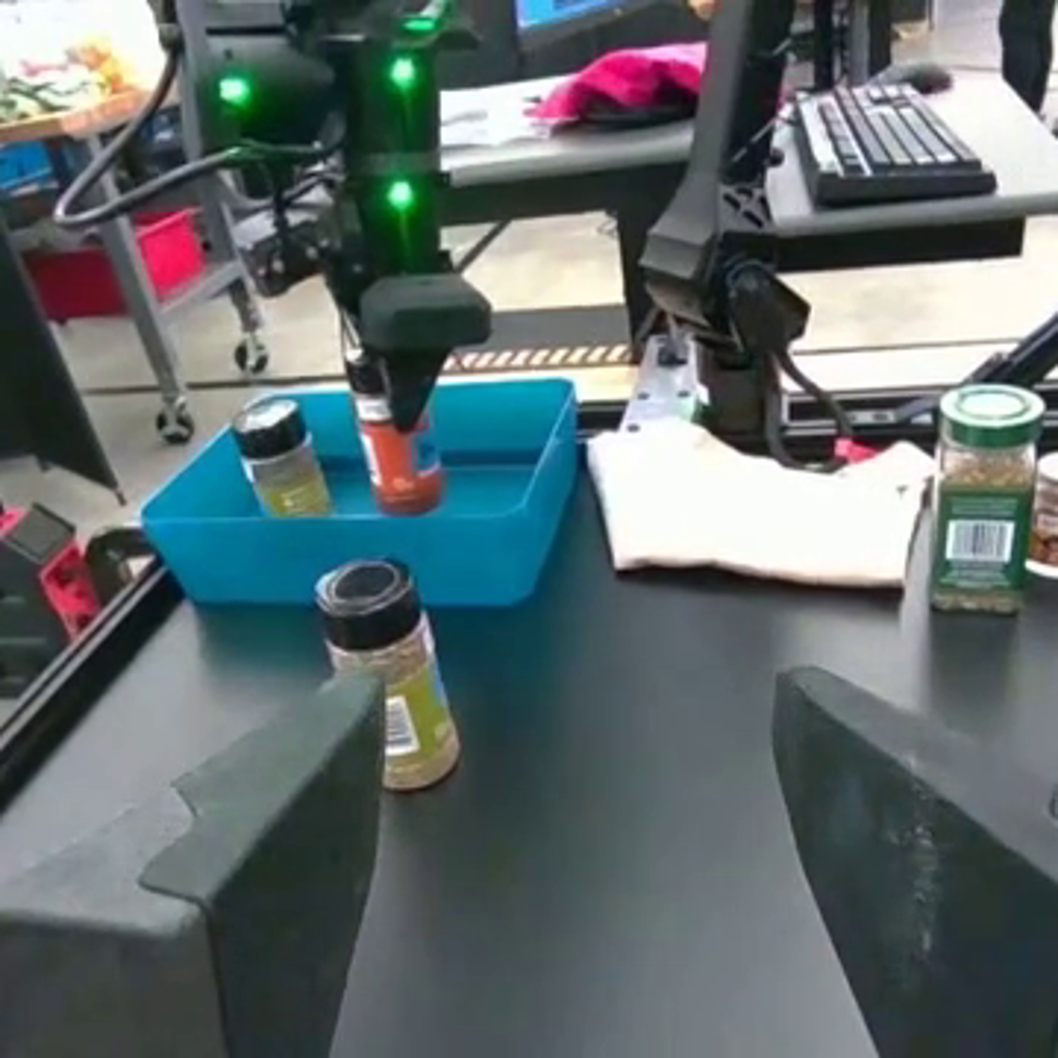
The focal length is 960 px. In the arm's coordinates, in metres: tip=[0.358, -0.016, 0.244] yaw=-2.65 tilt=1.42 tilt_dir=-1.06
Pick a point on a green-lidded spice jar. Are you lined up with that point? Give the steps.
Green-lidded spice jar: pixel (988, 412)
Going straight down, the gripper lands: below the image
Gap right in the image ≈ 0.206 m
Gap up in the image ≈ 0.329 m
Image right, in the arm's axes = (cos(yaw), sin(yaw)) = (cos(-2.65), sin(-2.65)) = (-0.882, -0.472)
Image up, in the arm's axes = (-sin(yaw), cos(yaw)) = (0.472, -0.882)
Move = gap right × image right + gap up × image up = 0.206 × (-0.882, -0.472) + 0.329 × (0.472, -0.882) = (-0.026, -0.387) m
Target = tip + move = (0.358, -0.016) + (-0.026, -0.387) = (0.332, -0.403) m
Distance to move = √((-0.026)² + (-0.387)²) = 0.388 m
Lined up (within 0.02 m)? 0.388 ≥ 0.02, so no
